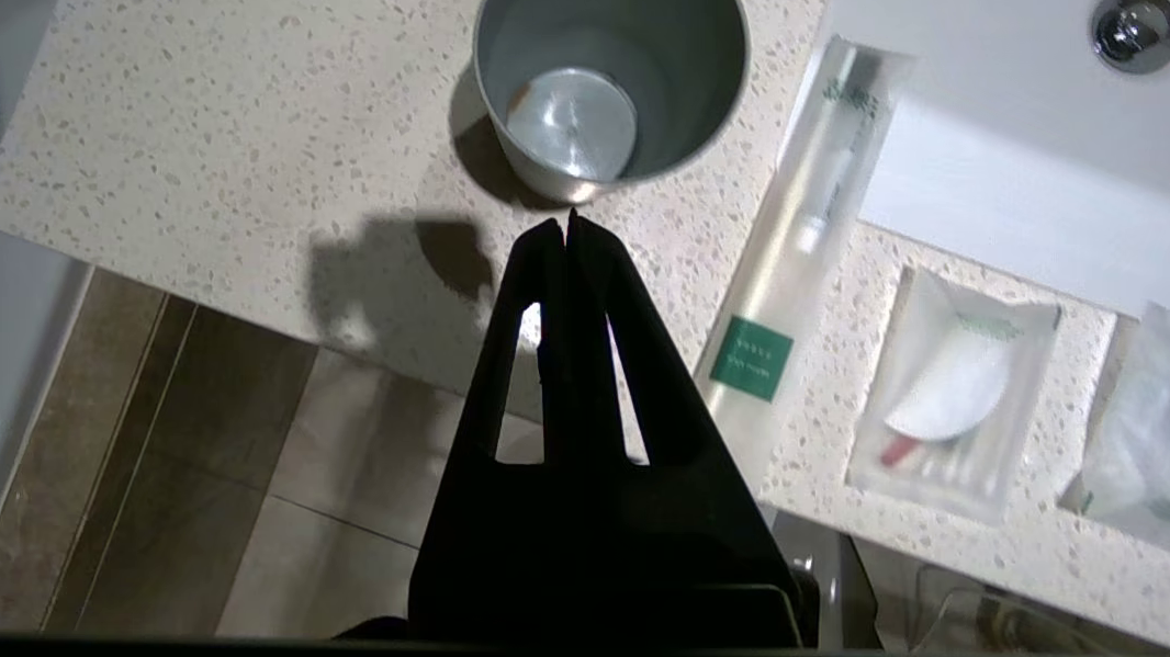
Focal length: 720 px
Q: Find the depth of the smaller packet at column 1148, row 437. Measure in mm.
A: 299 millimeters
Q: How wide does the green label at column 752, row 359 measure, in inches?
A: 1.1 inches
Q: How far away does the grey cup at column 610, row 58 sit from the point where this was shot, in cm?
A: 28.9 centimeters
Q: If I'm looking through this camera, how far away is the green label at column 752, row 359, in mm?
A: 295 millimeters
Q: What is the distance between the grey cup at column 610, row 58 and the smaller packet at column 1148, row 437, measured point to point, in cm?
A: 27.7 centimeters
